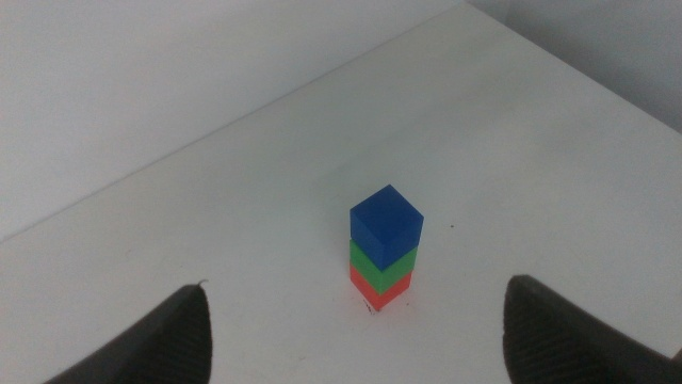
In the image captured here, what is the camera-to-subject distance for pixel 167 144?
695 mm

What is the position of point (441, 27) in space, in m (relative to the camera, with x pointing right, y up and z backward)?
(0.166, 0.291, -0.840)

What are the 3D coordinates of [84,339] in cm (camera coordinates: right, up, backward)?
(-29.8, -16.6, -55.3)

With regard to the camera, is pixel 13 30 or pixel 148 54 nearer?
pixel 13 30

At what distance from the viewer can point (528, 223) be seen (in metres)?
0.61

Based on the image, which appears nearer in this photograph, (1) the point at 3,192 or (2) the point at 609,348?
(2) the point at 609,348

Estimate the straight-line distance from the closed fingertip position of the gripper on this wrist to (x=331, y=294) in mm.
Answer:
456

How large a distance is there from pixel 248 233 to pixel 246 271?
2.17 inches

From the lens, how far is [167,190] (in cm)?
67.1

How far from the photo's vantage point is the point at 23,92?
0.53 meters

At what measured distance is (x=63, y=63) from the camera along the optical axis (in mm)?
531

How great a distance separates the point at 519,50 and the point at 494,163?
24.7 centimetres

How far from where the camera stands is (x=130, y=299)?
0.58 meters

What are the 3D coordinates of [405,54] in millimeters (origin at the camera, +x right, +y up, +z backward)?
(99, 233, -806)

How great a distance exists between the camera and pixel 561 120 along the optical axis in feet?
2.30

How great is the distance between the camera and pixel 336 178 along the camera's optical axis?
0.67 meters

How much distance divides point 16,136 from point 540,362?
623mm

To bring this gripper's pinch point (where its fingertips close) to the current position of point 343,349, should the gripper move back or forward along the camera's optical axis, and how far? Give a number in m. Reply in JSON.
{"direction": "forward", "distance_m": 0.409}

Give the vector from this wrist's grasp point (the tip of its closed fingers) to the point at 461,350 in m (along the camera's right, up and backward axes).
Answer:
(0.120, -0.139, -0.401)

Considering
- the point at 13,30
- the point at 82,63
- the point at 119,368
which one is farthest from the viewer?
the point at 82,63

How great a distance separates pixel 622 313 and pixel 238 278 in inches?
17.30

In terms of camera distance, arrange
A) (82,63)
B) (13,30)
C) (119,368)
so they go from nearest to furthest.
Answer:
(119,368), (13,30), (82,63)

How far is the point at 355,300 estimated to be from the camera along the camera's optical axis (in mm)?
560

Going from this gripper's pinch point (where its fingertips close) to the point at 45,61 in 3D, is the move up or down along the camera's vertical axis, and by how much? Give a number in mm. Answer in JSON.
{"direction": "up", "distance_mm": 171}

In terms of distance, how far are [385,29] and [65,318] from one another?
0.63 meters

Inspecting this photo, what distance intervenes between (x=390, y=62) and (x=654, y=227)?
449 mm
